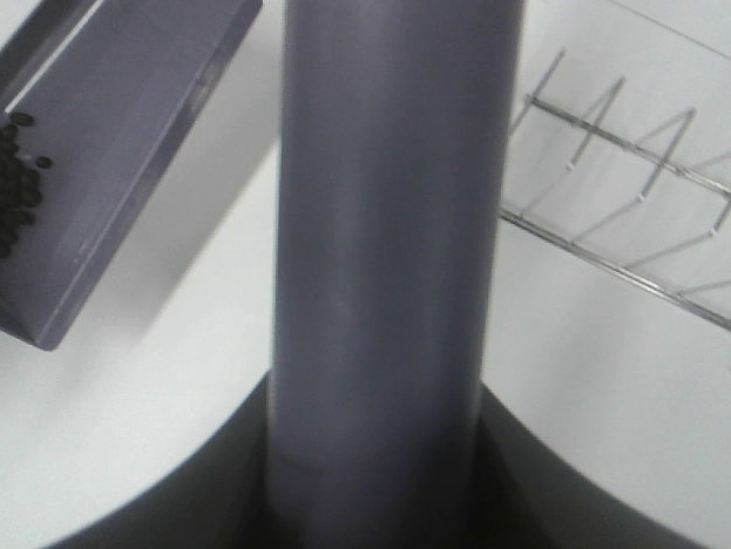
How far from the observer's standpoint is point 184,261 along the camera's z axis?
39.7cm

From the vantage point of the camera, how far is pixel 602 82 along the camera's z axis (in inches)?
15.57

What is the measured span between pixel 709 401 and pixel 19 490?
0.444 meters

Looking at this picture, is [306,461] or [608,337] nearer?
[306,461]

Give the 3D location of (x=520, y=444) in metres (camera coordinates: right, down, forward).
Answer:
(0.023, 0.025, 0.088)

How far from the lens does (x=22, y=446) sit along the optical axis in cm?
39.2

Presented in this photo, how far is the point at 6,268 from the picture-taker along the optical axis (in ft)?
1.308

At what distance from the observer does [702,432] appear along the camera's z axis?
0.372 m

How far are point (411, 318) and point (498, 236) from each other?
0.325 meters

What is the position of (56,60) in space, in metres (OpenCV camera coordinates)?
(-0.217, -0.151, 0.413)

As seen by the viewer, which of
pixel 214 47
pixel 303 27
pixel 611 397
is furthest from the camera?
pixel 214 47

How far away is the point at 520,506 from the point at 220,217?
354mm

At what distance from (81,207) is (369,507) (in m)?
0.384

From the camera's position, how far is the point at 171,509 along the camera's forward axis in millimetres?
70

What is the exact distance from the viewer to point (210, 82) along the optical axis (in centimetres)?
40.8

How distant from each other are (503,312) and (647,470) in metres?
0.129

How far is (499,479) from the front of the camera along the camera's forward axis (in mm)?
80

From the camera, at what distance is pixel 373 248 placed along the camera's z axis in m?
0.076

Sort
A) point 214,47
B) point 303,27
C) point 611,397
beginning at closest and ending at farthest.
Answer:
point 303,27 < point 611,397 < point 214,47

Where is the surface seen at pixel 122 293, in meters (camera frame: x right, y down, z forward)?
(-0.163, 0.013, 0.397)

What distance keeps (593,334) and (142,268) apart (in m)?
0.301

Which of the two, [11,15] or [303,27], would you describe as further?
[11,15]

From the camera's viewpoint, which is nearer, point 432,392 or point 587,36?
point 432,392
